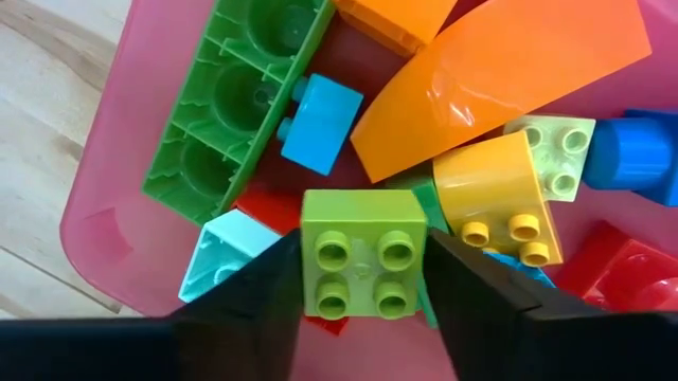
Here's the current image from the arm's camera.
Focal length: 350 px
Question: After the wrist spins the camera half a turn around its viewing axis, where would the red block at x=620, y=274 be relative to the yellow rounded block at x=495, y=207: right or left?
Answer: left

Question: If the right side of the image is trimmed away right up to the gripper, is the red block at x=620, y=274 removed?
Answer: yes

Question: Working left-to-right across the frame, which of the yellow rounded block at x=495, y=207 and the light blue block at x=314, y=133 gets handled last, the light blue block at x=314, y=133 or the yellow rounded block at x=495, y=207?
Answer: the yellow rounded block

